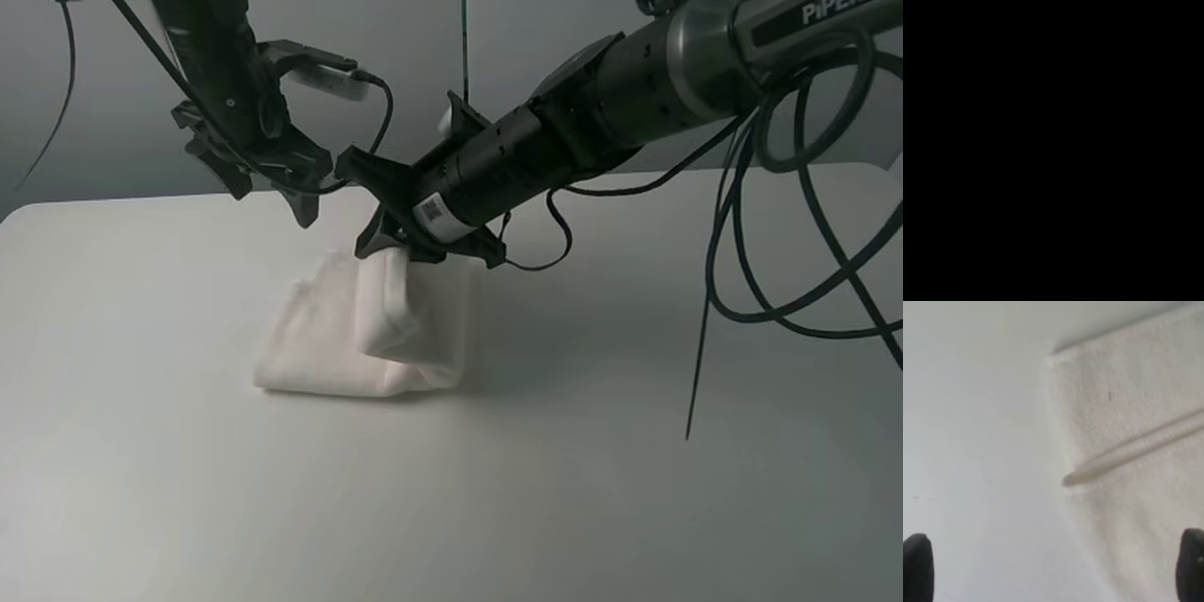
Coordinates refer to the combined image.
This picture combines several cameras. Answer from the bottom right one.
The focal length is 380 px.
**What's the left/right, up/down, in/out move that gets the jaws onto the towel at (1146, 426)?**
Shift 6.0cm right, 0.5cm up and 10.4cm forward.

